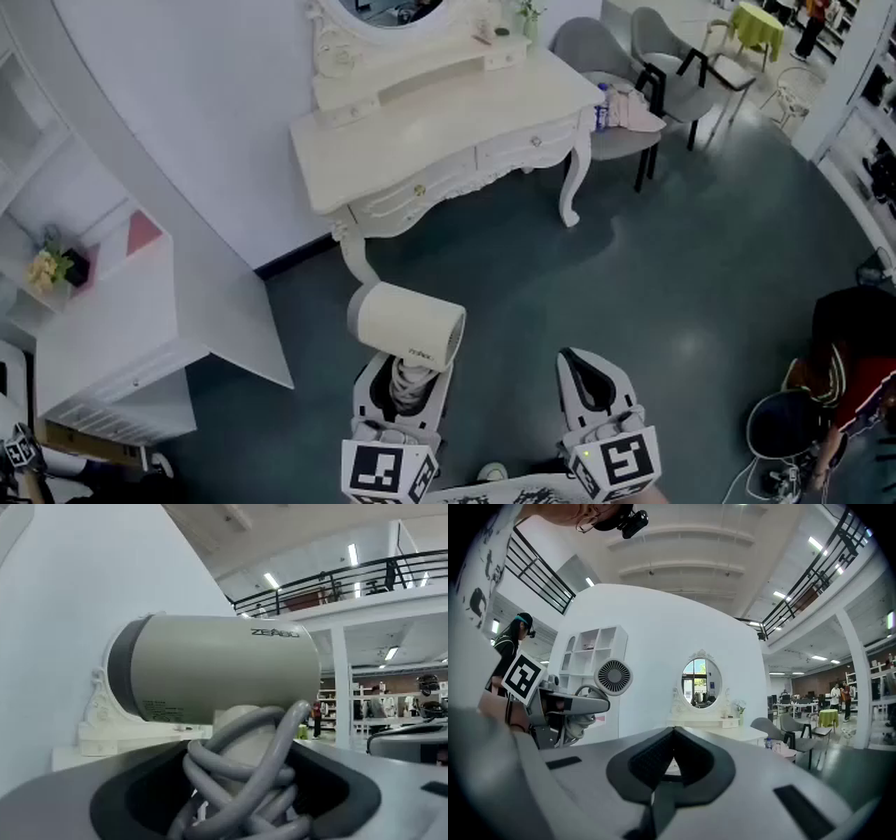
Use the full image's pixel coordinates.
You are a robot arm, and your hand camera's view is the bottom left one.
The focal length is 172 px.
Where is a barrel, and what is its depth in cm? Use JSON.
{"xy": [215, 667], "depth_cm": 9.5}
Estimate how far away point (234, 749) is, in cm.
8.6
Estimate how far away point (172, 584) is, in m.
1.200
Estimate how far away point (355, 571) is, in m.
2.955
